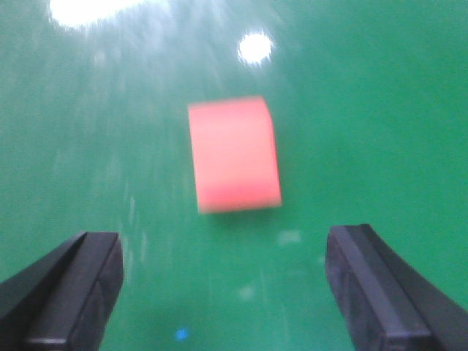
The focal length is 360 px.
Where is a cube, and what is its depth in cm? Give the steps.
Pixel: (234, 153)
Edges: (193, 159), (276, 150)
Size in the image = sqrt((276 - 193)**2 + (159 - 150)**2) = 83 px
Actual size ~ 3.5 cm
Depth = focal length * actual size / size in the image = 360 * 3.5 / 83 = 15.2 cm
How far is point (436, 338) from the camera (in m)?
0.07
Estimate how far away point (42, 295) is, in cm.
8.1
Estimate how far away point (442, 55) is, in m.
0.18
